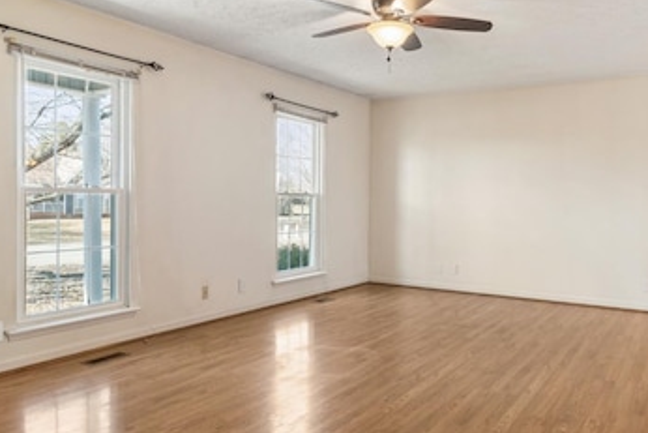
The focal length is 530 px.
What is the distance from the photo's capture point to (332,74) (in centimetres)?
575

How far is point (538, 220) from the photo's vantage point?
5852mm

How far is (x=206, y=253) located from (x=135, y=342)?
0.98 meters

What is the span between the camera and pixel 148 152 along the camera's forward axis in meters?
4.56

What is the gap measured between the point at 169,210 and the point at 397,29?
2534 mm

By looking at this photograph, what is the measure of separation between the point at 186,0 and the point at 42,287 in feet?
7.34

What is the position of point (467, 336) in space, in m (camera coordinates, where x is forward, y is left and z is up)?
(4.36, -1.22, -1.01)

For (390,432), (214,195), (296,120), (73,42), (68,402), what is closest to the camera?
(390,432)

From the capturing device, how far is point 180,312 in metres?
4.86

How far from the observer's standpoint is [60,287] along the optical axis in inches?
163

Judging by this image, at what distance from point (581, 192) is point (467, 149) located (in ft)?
4.85

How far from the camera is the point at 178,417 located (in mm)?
2905

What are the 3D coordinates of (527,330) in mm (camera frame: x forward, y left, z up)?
(4469, -1797, -1004)

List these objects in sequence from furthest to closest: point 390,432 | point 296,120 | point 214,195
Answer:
1. point 296,120
2. point 214,195
3. point 390,432

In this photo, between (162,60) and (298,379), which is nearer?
(298,379)

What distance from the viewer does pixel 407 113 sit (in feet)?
22.5

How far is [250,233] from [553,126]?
3.55 m

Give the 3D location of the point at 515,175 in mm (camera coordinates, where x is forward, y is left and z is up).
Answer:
(6006, -2283, 489)

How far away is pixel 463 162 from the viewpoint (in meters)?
6.43

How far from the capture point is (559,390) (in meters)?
3.05

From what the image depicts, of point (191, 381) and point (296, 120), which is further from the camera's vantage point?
point (296, 120)

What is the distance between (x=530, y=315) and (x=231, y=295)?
2.95 meters

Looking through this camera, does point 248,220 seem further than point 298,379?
Yes
